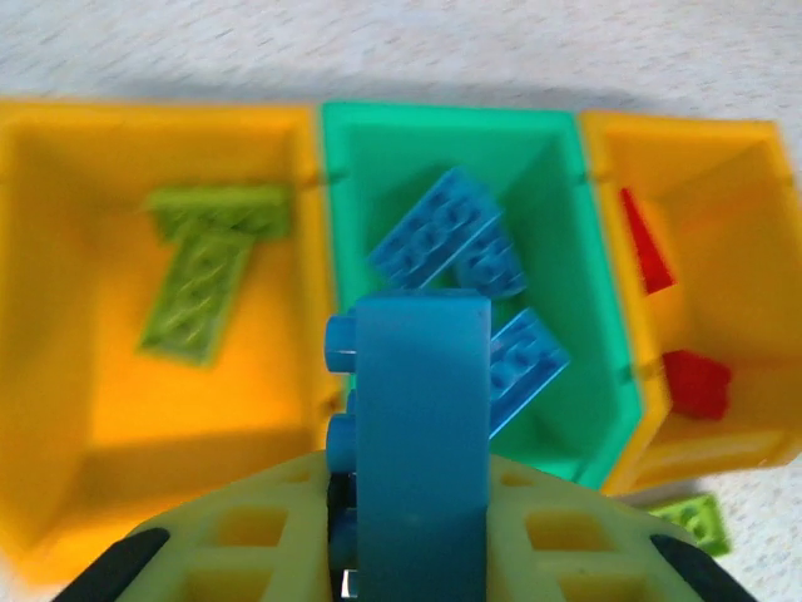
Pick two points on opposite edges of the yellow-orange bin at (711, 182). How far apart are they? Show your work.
Physical span ≈ 17.9 cm
Opposite edges: (688, 119), (711, 472)
Apparent span = √((711 - 688)² + (472 - 119)²) = 354 px
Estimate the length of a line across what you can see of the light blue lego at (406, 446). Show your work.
Physical span ≈ 1.9 cm
Opposite edges: (356, 446), (488, 446)
Apparent span = 488 - 356 = 132 px
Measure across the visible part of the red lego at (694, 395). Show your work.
Physical span ≈ 3.6 cm
Opposite edges: (692, 417), (698, 355)
Apparent span = √((698 - 692)² + (417 - 355)²) = 62 px
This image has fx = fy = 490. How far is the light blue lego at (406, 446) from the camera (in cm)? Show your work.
Depth = focal length × physical span / apparent span = 490 × 1.9 / 132 = 7.1 cm
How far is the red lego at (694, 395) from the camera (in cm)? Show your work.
Depth = focal length × physical span / apparent span = 490 × 3.6 / 62 = 28.5 cm
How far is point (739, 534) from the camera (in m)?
0.279
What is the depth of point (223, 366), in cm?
24.1
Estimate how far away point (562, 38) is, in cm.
34.2
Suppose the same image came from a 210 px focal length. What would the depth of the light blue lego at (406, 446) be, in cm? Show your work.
Depth = focal length × physical span / apparent span = 210 × 1.9 / 132 = 3.0 cm
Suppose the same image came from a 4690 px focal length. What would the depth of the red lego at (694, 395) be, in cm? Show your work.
Depth = focal length × physical span / apparent span = 4690 × 3.6 / 62 = 272.3 cm
